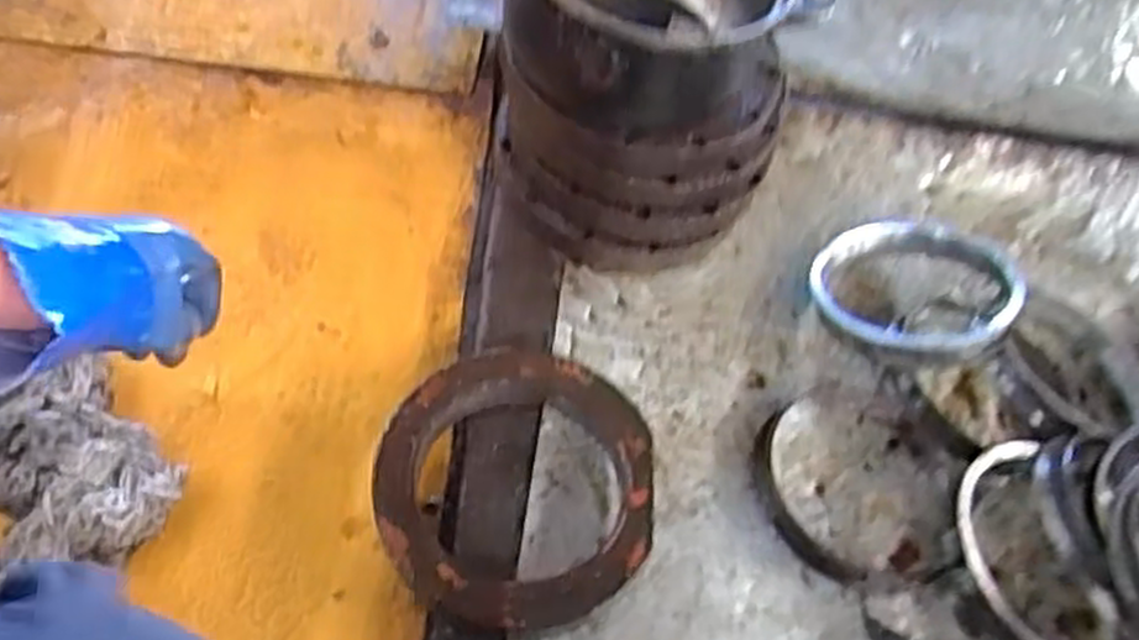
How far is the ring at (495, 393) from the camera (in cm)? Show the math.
Edge pixels: (514, 346), (514, 637)
Physical size ~ 22.4 cm
Size in pixels = 637 - 346 = 291 px
Focal length ~ 980 px
Depth = focal length * physical size / size in pixels = 980 * 22.4 / 291 = 75.4 cm
